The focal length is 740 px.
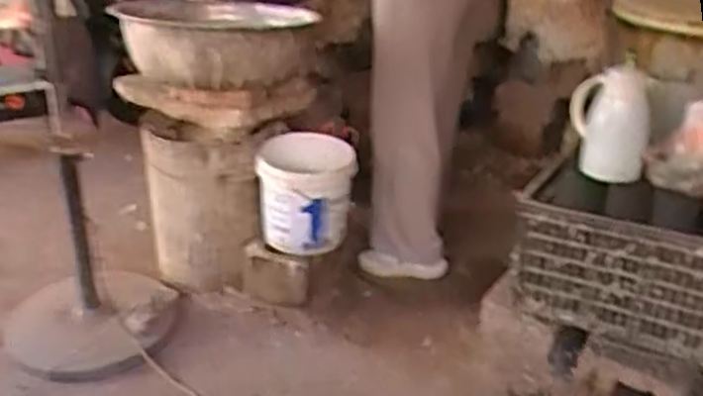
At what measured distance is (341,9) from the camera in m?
2.410

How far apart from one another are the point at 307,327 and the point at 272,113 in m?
0.591

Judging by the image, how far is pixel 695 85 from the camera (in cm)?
166.2

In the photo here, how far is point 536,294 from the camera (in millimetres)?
1748

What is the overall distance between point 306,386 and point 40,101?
62.47 inches

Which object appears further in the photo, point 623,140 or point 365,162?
point 365,162

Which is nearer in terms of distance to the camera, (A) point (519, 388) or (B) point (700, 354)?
(B) point (700, 354)

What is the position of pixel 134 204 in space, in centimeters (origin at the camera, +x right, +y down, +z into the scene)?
(-75.6, 2.2, 256.2)

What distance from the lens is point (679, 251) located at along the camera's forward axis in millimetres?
1528

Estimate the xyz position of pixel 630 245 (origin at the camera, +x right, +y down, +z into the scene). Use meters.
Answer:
(0.596, 0.101, 1.575)

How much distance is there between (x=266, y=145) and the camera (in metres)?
2.051

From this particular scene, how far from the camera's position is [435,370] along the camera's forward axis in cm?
187.6

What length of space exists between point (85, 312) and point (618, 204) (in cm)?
139.5

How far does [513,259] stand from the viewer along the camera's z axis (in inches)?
68.64

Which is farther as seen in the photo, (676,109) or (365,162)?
(365,162)

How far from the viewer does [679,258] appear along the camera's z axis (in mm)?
1532

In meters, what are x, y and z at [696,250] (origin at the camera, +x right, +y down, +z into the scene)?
(0.706, 0.108, 1.506)

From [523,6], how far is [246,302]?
128.5 centimetres

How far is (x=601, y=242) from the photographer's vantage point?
5.249 ft

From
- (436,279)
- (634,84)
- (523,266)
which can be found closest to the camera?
(634,84)

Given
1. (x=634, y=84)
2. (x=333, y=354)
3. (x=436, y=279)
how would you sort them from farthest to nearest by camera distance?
1. (x=436, y=279)
2. (x=333, y=354)
3. (x=634, y=84)

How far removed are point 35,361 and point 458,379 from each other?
3.574 feet

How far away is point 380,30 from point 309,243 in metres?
0.599
